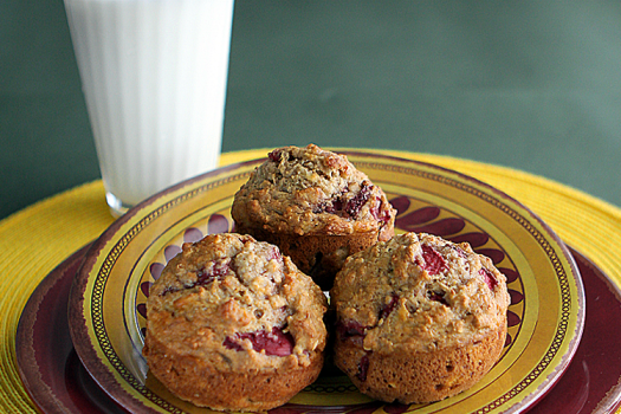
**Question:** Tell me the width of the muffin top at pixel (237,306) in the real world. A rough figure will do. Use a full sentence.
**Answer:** The true width of the muffin top at pixel (237,306) is 0.07 m.

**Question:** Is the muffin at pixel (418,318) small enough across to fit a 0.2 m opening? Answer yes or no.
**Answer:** yes

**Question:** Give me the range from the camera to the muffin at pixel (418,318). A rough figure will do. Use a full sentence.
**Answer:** The muffin at pixel (418,318) appears at a camera distance of 0.39 m.

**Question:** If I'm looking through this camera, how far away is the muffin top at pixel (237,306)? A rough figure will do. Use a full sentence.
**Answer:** Relative to the camera, the muffin top at pixel (237,306) sits at a depth of 0.39 m.

